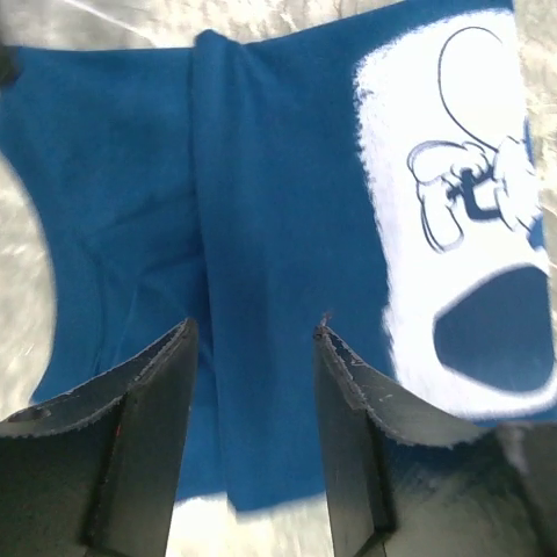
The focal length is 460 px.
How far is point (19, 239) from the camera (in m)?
0.232
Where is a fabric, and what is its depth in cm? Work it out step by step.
Position in the image: (334, 171)
Opposite edges: (57, 289), (540, 226)
Size in the image = √((540 - 57)² + (289 - 226)²) = 487 px
Actual size ≈ 23.4 cm
Depth = focal length × actual size / size in the image = 460 × 23.4 / 487 = 22.1 cm
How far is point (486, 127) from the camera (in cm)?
20.0
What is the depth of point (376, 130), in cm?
20.6
